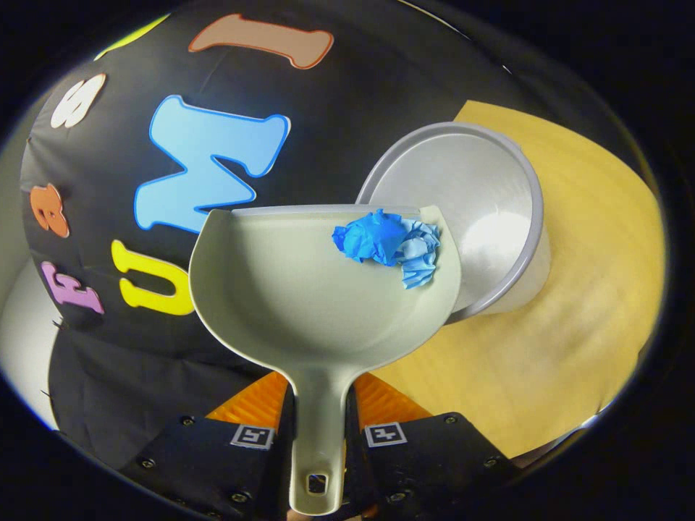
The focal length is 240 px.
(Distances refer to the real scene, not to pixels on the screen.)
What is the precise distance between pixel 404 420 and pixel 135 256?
0.58 meters

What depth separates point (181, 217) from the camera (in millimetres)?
379

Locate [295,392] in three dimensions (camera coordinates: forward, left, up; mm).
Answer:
(105, 25, -78)

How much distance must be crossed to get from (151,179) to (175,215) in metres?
0.10

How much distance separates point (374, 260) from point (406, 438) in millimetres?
142

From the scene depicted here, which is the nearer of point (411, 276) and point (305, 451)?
point (305, 451)

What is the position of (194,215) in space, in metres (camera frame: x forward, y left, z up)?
(0.388, 0.291, 0.108)

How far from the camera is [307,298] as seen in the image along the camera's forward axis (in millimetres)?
166

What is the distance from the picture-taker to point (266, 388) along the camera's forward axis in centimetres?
10.3

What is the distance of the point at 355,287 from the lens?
0.17 m

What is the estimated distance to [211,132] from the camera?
31.4cm

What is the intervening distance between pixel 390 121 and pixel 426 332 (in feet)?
1.52

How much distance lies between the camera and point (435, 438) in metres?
0.06

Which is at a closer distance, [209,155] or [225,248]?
[225,248]

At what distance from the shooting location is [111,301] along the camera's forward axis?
15.39 inches

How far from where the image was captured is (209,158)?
0.34 meters

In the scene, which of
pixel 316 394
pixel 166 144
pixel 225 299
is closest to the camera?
pixel 316 394

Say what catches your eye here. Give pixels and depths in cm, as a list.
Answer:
- dustpan [316,290]: 16.9 cm
